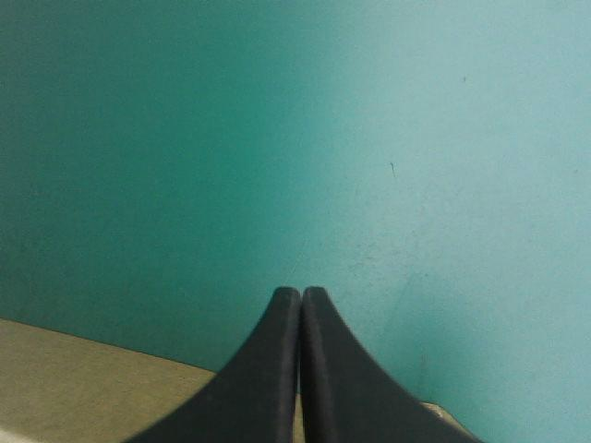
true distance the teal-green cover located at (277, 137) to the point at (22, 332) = 27.4 centimeters
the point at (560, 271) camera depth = 31.1 centimeters
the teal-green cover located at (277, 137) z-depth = 39.5 centimeters
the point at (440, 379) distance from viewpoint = 31.5 centimeters
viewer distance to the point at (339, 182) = 37.1 centimeters
